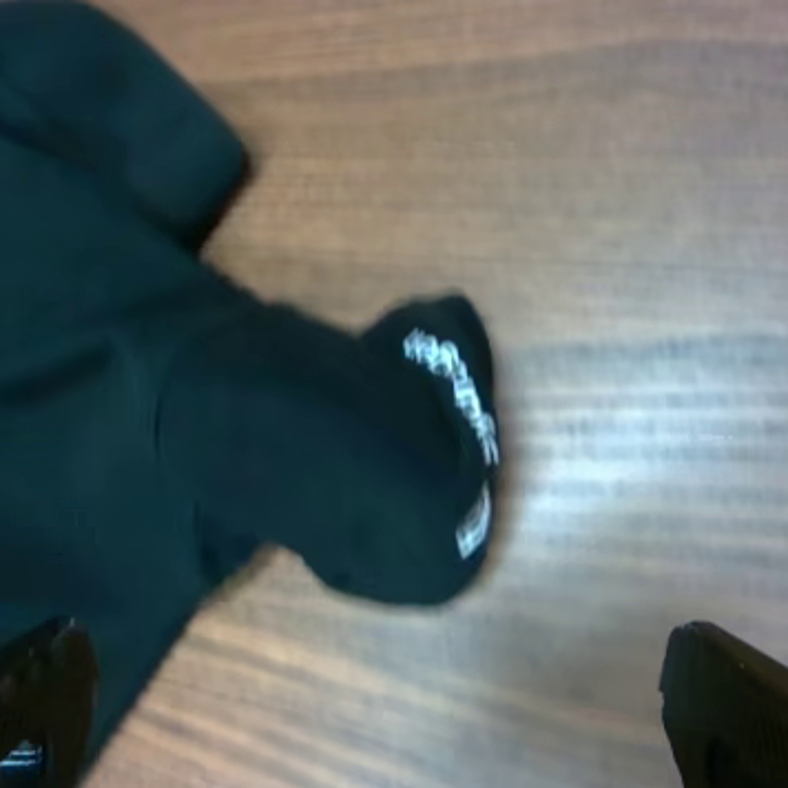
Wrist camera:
Depth-wise, along the approach, the black fabric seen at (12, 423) lies in front of the fingers by 183 mm.
The left/right displacement of the black fabric relative to the tool tip is 147 mm to the left.
